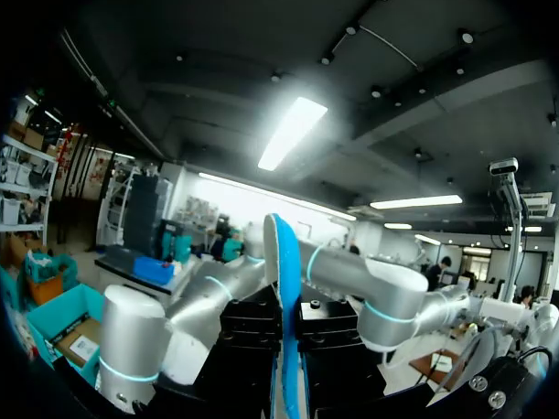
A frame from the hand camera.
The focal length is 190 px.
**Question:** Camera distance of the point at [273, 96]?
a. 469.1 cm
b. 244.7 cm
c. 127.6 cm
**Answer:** b.

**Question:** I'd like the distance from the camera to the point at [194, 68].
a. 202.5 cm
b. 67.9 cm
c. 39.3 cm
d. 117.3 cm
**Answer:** a.

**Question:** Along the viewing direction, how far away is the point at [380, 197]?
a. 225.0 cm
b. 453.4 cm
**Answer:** b.

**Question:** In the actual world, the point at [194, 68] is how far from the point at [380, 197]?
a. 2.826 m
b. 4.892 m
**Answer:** b.

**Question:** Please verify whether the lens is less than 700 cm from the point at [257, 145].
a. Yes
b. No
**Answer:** a.

